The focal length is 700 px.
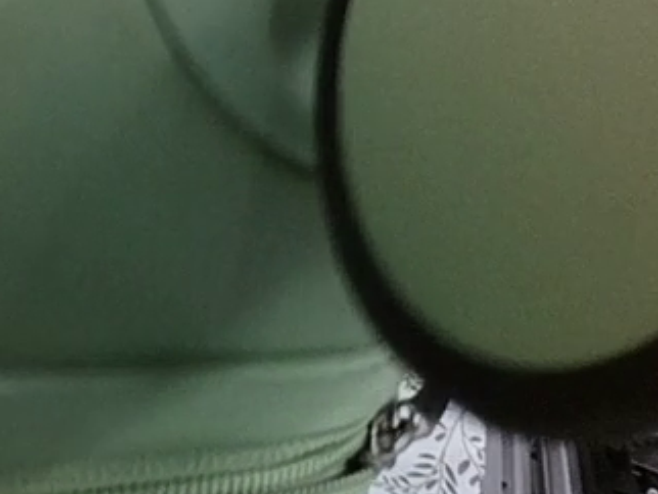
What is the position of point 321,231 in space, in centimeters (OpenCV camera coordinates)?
(-0.1, -0.2, 9.1)

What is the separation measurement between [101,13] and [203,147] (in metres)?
0.02

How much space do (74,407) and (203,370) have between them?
0.059 feet

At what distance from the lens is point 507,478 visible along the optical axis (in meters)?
0.33

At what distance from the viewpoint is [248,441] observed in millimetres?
102

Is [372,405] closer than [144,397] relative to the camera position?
No

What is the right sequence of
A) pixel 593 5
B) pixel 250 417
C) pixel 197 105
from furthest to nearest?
pixel 250 417, pixel 197 105, pixel 593 5

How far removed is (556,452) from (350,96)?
1.139ft

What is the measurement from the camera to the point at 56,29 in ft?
0.21

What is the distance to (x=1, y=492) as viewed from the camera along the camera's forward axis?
3.26 inches

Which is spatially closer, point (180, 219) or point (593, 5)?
point (593, 5)

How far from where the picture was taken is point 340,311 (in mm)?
100

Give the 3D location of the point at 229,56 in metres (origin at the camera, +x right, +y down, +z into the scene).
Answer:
(-0.010, -0.021, 0.074)

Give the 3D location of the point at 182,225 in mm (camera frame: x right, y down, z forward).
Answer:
(-17, -3, 80)

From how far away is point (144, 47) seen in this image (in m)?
0.07

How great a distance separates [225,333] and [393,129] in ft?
0.14

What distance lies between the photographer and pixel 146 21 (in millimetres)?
67

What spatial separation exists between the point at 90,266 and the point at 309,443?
51mm

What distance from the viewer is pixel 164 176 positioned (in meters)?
0.08

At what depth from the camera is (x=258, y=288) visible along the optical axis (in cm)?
9.0

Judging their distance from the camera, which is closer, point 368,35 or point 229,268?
point 368,35

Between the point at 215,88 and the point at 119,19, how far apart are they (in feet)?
0.04

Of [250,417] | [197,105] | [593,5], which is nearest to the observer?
[593,5]
